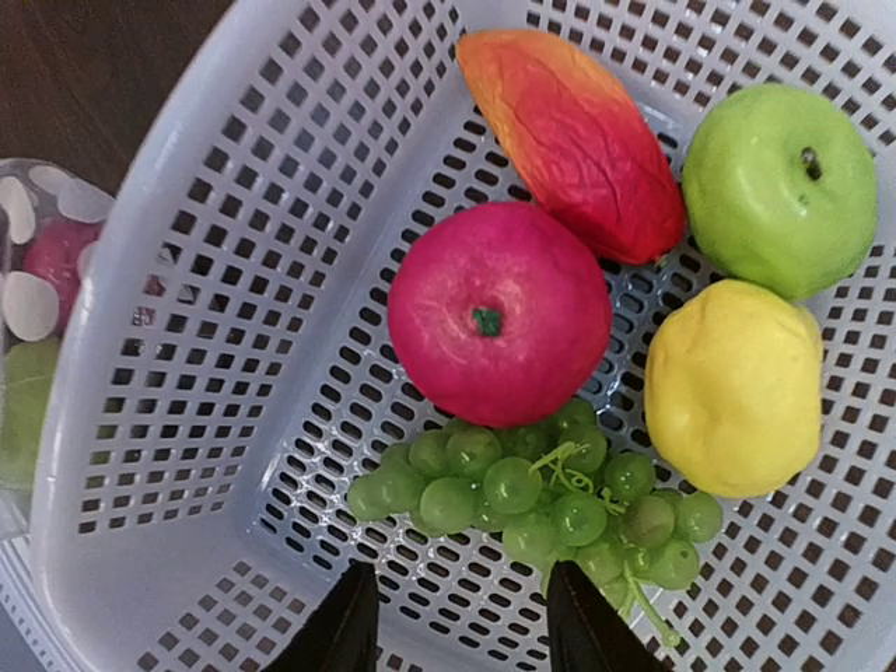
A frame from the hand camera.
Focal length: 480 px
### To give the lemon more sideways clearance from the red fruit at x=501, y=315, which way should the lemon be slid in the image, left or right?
Right

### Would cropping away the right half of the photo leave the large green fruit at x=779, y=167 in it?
No

